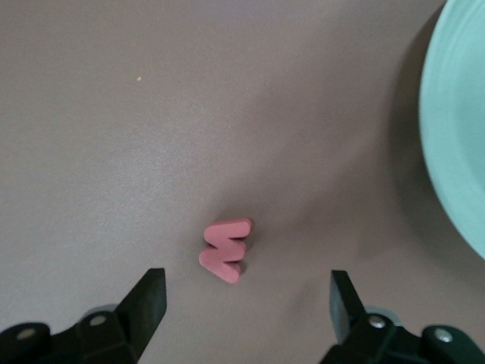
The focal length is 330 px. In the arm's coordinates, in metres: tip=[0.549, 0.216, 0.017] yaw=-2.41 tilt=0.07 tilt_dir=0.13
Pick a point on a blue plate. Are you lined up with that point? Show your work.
Blue plate: at (481, 78)
Spot straight below the gripper: (254, 264)
Offset right in the picture ≈ 0.119 m
Offset up in the picture ≈ 0.101 m
Picture right, in the arm's axes = (cos(yaw), sin(yaw)) = (cos(-2.41), sin(-2.41)) = (-0.744, -0.668)
Picture up, in the arm's axes = (-sin(yaw), cos(yaw)) = (0.668, -0.744)
Move = offset right · picture right + offset up · picture up = 0.119 · (-0.744, -0.668) + 0.101 · (0.668, -0.744) = (-0.021, -0.155) m
Goal = tip + move = (0.549, 0.216) + (-0.021, -0.155) = (0.528, 0.061) m
Distance to move = √((-0.021)² + (-0.155)²) = 0.156 m
Lined up (within 0.02 m)? 0.156 ≥ 0.02, so no
